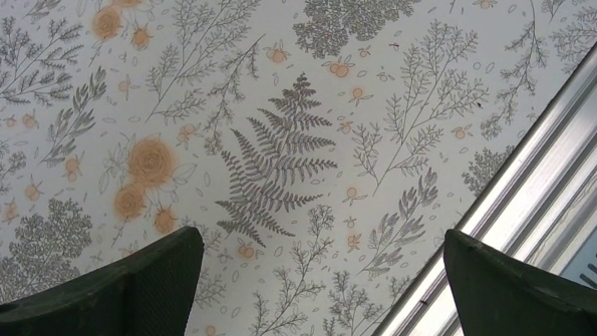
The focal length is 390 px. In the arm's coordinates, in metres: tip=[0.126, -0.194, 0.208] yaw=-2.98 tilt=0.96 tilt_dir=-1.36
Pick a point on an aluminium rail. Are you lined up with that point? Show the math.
Aluminium rail: pixel (562, 176)
Spot straight below the gripper: (338, 227)
Gap right in the picture ≈ 0.192 m
Gap up in the picture ≈ 0.044 m
Picture right, in the arm's axes = (cos(yaw), sin(yaw)) = (cos(-2.98), sin(-2.98)) = (-0.987, -0.161)
Picture up, in the arm's axes = (-sin(yaw), cos(yaw)) = (0.161, -0.987)
Move = gap right × picture right + gap up × picture up = 0.192 × (-0.987, -0.161) + 0.044 × (0.161, -0.987) = (-0.182, -0.074) m
Goal = tip + move = (0.126, -0.194) + (-0.182, -0.074) = (-0.056, -0.268) m
Distance to move = √((-0.182)² + (-0.074)²) = 0.196 m
Lined up (within 0.02 m)? 0.196 ≥ 0.02, so no
